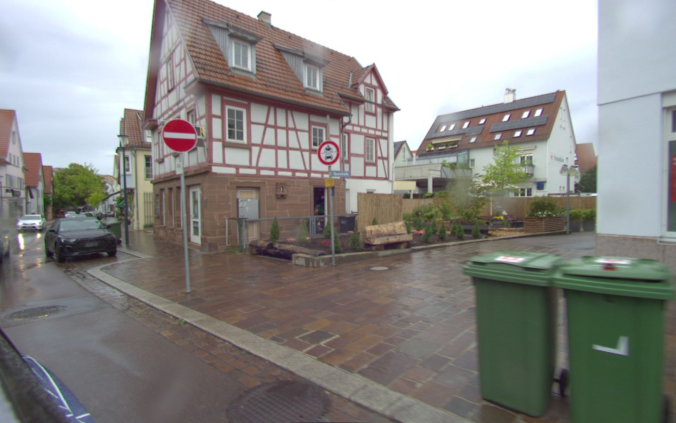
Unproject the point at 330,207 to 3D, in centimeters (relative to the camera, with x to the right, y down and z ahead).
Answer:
(-12, -14, 1560)

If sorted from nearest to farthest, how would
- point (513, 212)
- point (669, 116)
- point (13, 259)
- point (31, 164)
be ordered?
point (669, 116), point (13, 259), point (513, 212), point (31, 164)

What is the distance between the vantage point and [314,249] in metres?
9.75

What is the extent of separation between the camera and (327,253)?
8.71 meters

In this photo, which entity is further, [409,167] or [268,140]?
[409,167]

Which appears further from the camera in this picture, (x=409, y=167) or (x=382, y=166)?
(x=409, y=167)

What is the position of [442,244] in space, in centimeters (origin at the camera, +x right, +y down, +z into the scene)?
(356, 106, 1136)

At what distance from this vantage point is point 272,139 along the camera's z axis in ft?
44.7

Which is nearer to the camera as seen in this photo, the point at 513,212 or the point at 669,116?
the point at 669,116

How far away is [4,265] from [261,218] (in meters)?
8.64

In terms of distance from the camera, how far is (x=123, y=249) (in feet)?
49.4

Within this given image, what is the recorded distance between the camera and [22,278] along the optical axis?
8936mm

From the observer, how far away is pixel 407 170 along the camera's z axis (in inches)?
1637

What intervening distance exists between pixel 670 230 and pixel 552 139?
37.8 metres

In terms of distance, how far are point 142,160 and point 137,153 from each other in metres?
0.65

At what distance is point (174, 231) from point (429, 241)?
34.9 ft

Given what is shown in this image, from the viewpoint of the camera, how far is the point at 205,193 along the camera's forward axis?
12.1 meters

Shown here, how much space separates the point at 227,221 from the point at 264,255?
2.17m

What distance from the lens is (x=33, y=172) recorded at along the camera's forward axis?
5830 cm

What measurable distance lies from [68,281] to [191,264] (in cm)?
576

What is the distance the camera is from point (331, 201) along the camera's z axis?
617 inches

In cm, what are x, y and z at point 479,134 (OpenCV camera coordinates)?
(1833, -917, 4404)

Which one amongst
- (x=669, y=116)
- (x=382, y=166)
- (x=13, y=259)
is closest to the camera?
(x=669, y=116)
